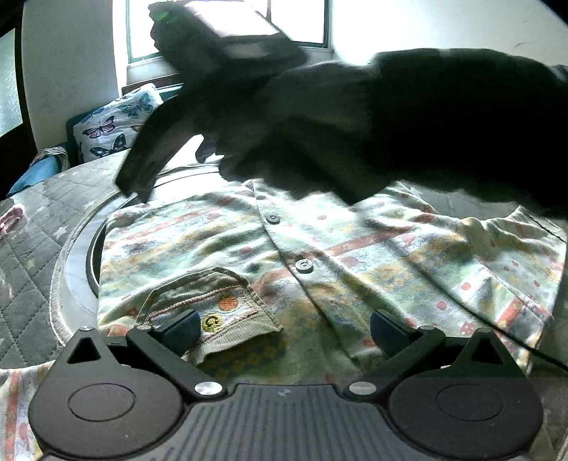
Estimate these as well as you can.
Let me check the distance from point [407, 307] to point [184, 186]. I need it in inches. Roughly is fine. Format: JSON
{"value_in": 11}

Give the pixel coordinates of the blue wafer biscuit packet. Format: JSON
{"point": null}

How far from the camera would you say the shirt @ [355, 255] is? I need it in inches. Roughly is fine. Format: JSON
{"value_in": 8}

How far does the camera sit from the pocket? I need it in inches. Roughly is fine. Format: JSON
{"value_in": 6}

